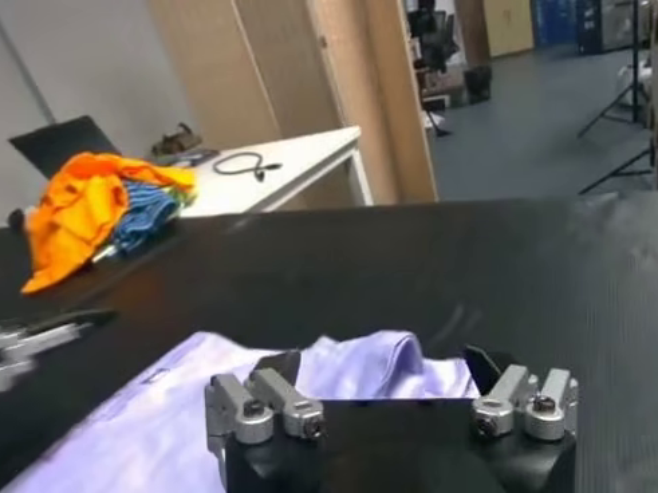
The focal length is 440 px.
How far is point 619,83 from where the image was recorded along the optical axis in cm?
327.1

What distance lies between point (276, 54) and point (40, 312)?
1.747 meters

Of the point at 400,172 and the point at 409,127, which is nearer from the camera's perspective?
the point at 409,127

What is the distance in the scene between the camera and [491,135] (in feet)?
11.527

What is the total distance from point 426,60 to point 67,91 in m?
4.108

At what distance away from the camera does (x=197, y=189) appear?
1.169 meters

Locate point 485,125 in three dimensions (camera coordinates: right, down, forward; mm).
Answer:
(1396, -1075, 3829)

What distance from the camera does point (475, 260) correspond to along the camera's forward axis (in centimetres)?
44.1

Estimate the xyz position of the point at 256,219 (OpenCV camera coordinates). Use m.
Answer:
(-0.123, -0.047, 0.780)

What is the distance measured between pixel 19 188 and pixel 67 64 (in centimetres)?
99.5

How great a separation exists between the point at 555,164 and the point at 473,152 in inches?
29.83

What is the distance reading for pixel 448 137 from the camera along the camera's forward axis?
3869 mm

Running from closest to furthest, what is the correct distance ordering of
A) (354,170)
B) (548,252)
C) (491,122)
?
(548,252) < (354,170) < (491,122)

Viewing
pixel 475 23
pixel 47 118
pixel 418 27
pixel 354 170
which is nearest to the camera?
pixel 354 170

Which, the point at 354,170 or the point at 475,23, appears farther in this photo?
the point at 475,23

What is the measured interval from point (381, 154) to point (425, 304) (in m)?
2.040

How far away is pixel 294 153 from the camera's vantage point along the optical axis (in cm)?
123.8

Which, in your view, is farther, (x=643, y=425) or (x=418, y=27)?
(x=418, y=27)

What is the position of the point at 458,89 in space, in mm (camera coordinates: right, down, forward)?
(1480, -1783, 4918)

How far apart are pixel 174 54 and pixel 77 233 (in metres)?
1.902

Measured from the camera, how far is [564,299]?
345 millimetres

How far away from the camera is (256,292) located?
0.535 m

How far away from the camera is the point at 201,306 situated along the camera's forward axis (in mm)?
551
